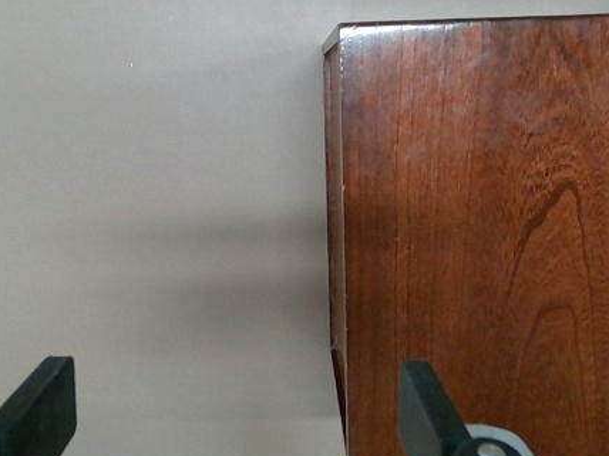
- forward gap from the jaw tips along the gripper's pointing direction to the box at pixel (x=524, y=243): 222 millimeters.
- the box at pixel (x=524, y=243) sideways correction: 186 millimeters right.
